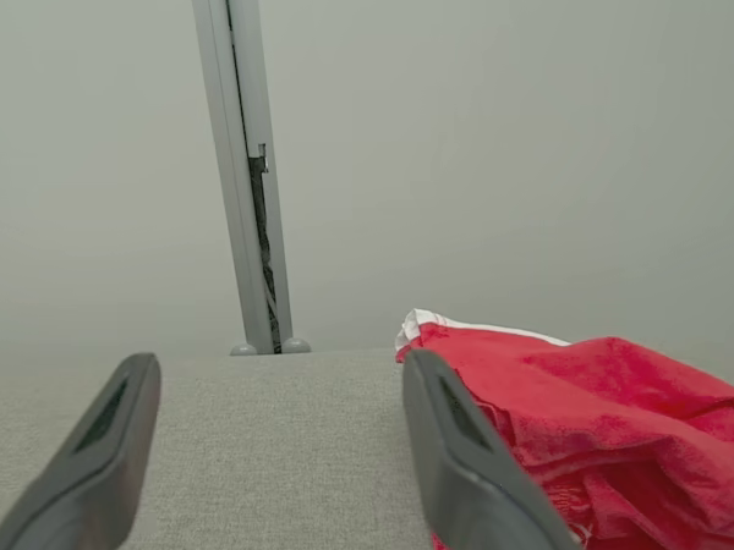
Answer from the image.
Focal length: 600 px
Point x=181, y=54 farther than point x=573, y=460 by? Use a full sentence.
Seen from the camera, point x=181, y=54 lies further off than point x=573, y=460 by about 43.9 centimeters.

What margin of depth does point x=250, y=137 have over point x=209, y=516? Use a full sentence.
Point x=250, y=137 is farther from the camera than point x=209, y=516 by 42.3 centimeters.

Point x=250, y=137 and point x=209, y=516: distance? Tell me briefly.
Straight-line distance, point x=250, y=137 to point x=209, y=516: 52.1 centimeters.

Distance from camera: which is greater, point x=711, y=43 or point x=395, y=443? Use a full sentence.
Of point x=711, y=43 and point x=395, y=443, the one with the larger depth is point x=711, y=43.

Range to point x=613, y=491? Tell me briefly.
The image puts point x=613, y=491 at a depth of 25.9 centimeters.

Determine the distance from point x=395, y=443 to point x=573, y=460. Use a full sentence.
The actual distance between point x=395, y=443 and point x=573, y=460 is close to 14.0 centimeters.

